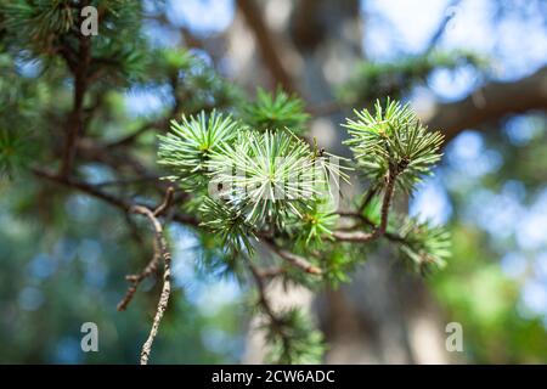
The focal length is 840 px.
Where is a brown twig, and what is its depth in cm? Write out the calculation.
Location: (383, 216)
Endpoints: (355, 241), (399, 172)
Apparent span = √((399 - 355)² + (241 - 172)²) = 82 px
Actual span ≈ 4.7 cm
Distance = focal length · actual span / apparent span = 840 · 4.7 / 82 = 48.1 cm
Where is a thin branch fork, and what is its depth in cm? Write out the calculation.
Location: (167, 269)
Endpoints: (146, 364), (169, 187)
Apparent span = √((169 - 146)² + (364 - 187)²) = 178 px
Actual span ≈ 9.6 cm
Distance = focal length · actual span / apparent span = 840 · 9.6 / 178 = 45.3 cm
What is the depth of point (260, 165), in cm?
39.7
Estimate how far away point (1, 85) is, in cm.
56.8
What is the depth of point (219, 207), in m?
0.420
